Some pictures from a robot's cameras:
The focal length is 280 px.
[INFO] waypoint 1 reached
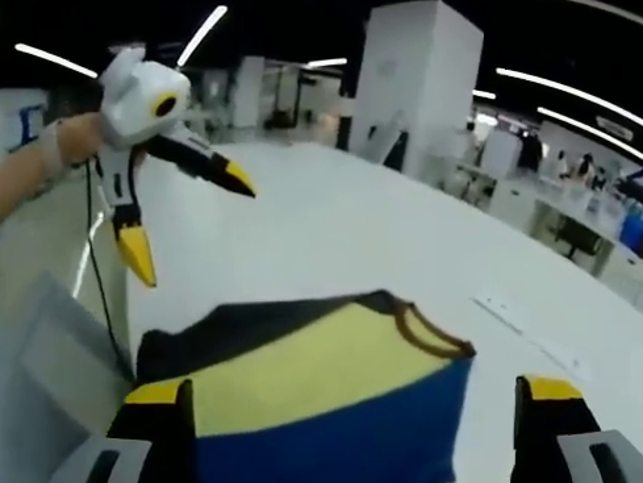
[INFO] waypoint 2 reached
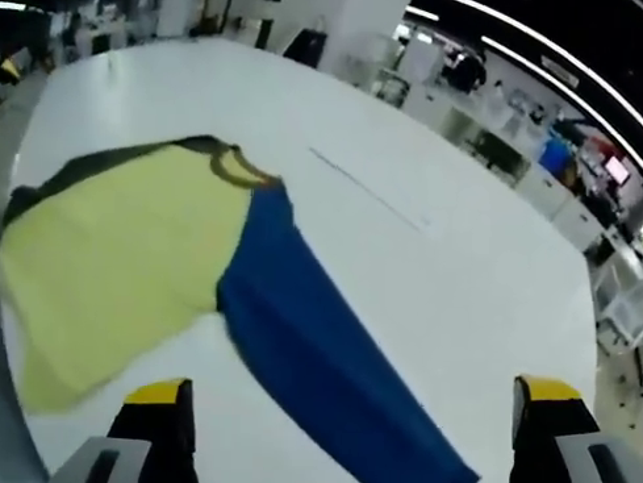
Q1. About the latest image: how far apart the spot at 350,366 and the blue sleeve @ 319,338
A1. 0.039 m.

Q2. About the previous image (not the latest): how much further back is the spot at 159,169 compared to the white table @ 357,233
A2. 0.414 m.

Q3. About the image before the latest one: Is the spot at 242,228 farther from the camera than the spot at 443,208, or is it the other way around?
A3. The spot at 443,208.

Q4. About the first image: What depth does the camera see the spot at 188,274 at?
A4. 0.465 m.

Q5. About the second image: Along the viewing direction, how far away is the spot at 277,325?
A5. 0.249 m.

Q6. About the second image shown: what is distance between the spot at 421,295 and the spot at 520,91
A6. 6.598 m.

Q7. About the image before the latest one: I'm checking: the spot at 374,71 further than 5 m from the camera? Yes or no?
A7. No.

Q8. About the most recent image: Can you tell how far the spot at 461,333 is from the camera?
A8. 0.300 m.

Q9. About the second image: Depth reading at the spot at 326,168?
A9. 0.484 m.

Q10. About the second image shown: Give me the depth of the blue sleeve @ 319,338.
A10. 0.251 m.

